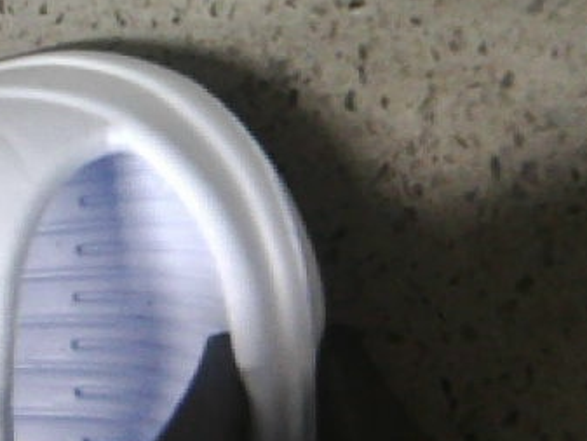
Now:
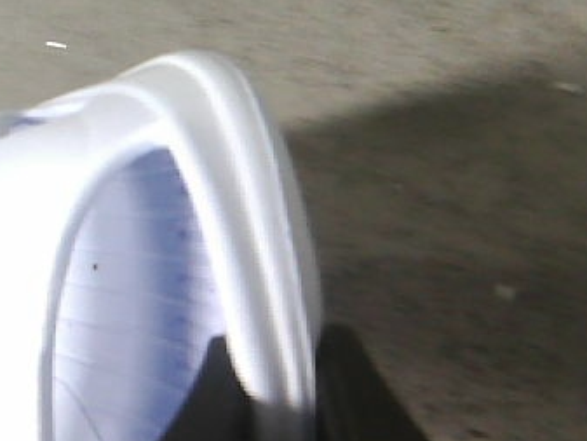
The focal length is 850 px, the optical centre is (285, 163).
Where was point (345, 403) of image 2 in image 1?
on the gripper
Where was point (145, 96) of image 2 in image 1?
moved
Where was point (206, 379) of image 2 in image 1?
on the gripper
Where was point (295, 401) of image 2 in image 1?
moved
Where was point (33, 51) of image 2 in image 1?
out of view
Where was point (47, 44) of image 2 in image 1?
out of view
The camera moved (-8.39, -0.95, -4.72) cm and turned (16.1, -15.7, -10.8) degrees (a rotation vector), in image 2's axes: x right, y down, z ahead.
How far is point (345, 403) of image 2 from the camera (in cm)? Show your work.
Match in image 1: it moves with the camera, so can't triangulate
Depth ≈ 9.1 cm
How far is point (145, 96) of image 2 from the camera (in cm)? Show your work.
Match in image 1: it moved, so can't triangulate
Depth ≈ 13.1 cm
